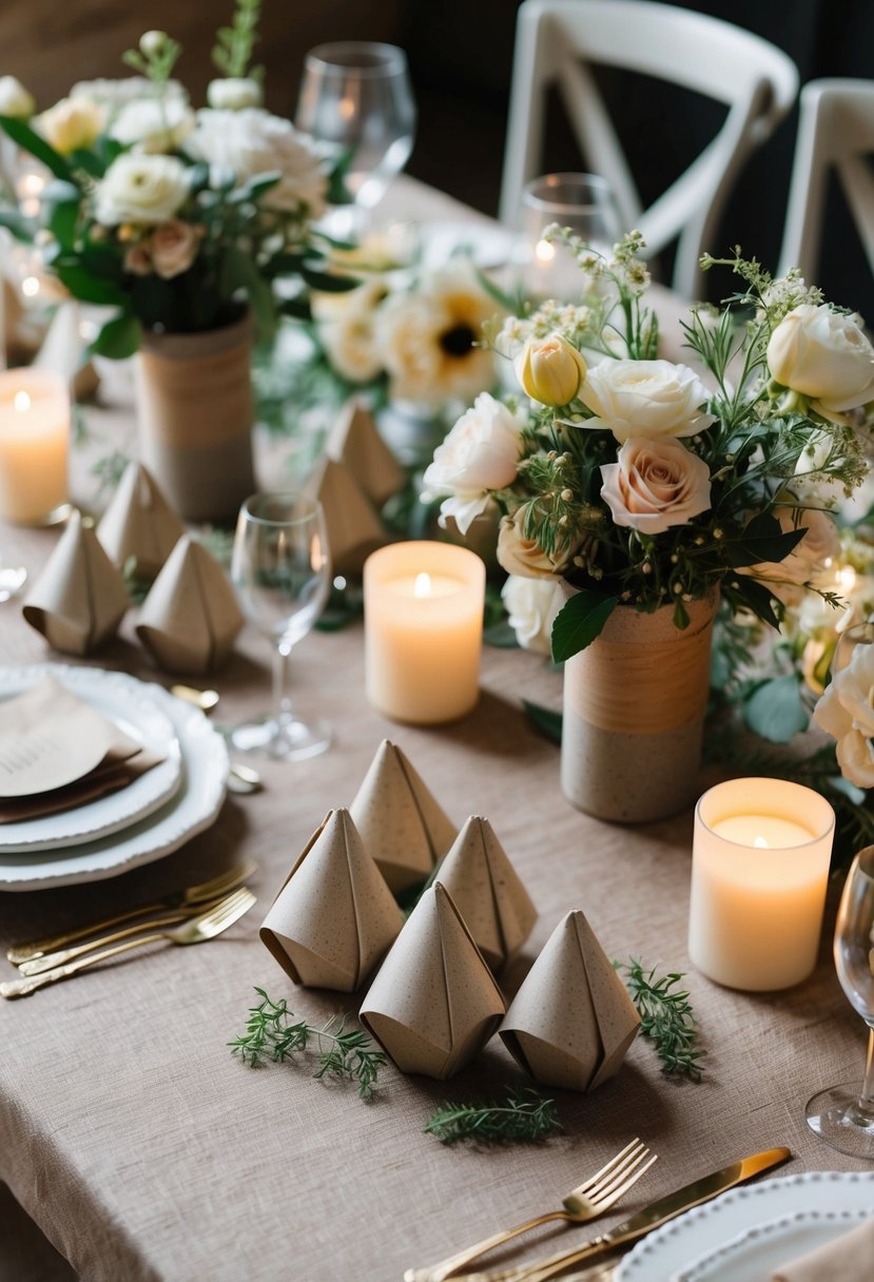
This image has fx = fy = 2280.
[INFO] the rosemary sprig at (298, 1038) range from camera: 1.19 m
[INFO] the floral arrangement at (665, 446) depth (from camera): 1.22 m
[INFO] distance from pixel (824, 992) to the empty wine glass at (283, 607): 0.40 m
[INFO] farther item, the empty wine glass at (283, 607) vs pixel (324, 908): the empty wine glass at (283, 607)
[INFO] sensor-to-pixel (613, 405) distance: 1.21 m
